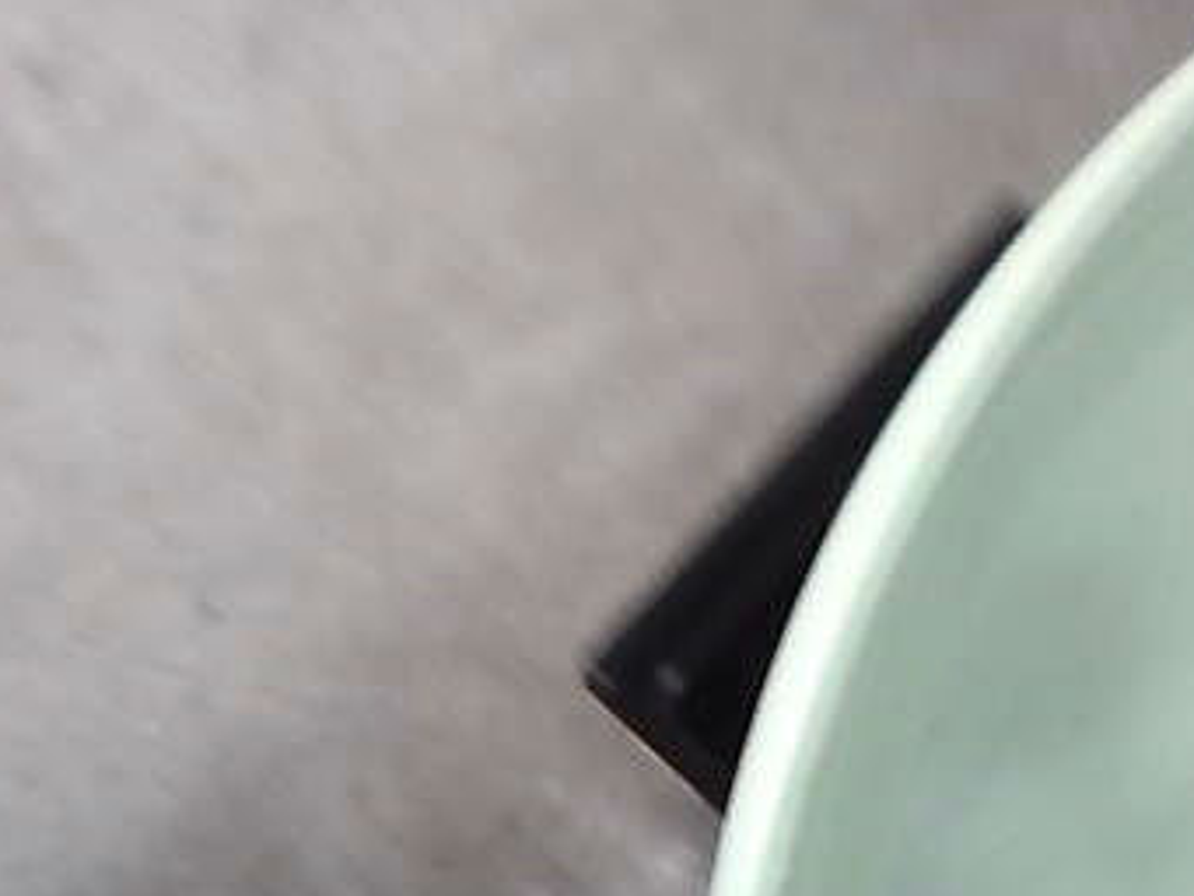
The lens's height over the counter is 12.5 inches.
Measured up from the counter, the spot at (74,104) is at 0.0 inches.
